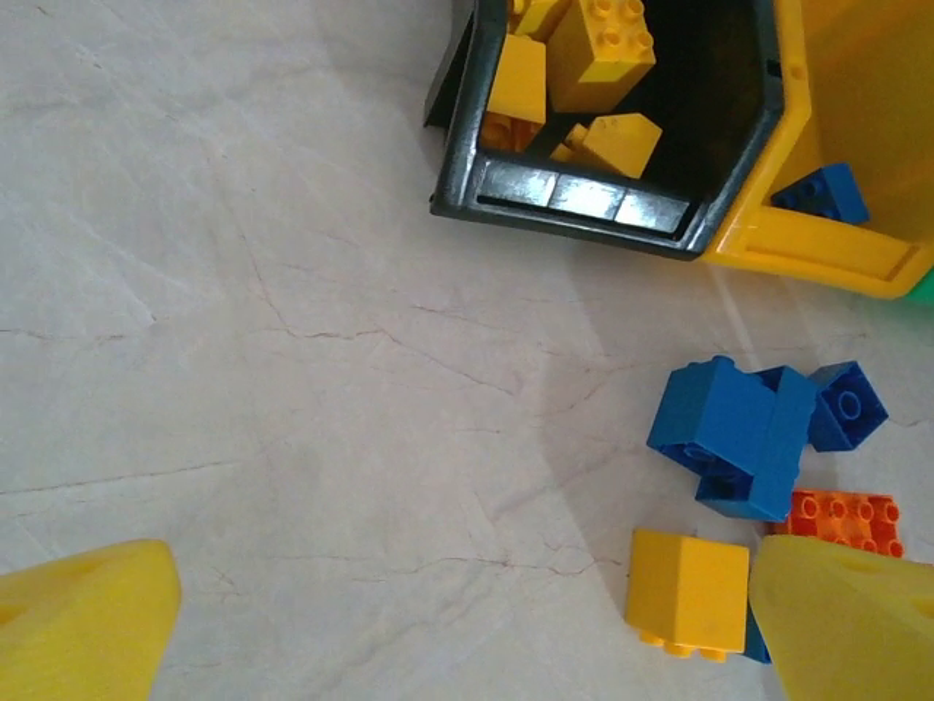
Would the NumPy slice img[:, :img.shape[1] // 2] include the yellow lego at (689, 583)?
No
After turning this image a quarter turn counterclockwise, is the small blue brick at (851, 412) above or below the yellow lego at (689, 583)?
Above
